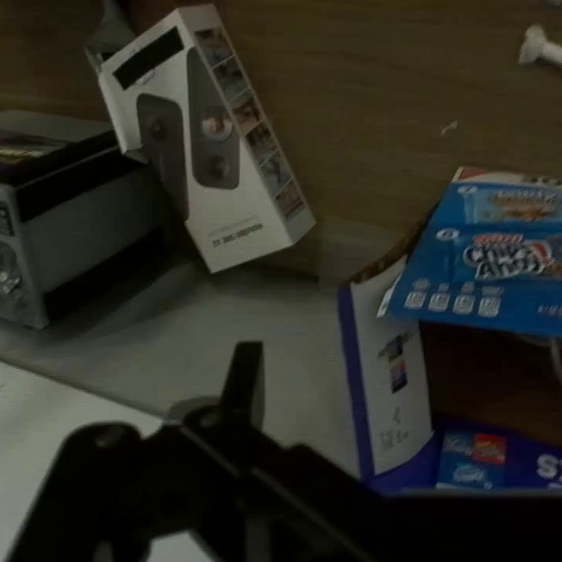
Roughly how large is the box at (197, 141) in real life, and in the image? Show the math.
Physical size ≈ 23.1 cm
Endpoints: (145, 31), (254, 258)
Size in pixels = √((254 − 145)² + (258 − 31)²) = 252 px
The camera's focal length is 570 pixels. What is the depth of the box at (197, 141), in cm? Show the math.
Distance = focal length × physical size / size in pixels = 570 × 23.1 / 252 = 52.2 cm
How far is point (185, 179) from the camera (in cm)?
57.3
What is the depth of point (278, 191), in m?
0.558
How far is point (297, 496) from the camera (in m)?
0.086
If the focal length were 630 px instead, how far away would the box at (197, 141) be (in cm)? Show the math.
Distance = focal length × physical size / size in pixels = 630 × 23.1 / 252 = 57.8 cm
